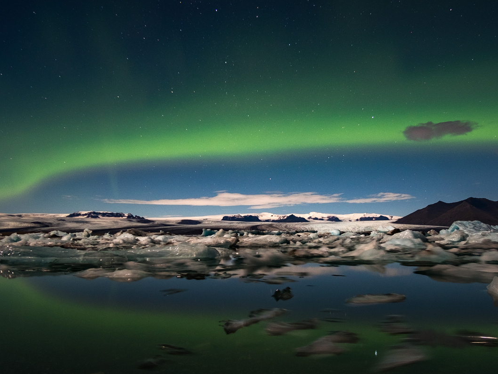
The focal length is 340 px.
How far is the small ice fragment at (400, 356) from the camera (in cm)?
246.7
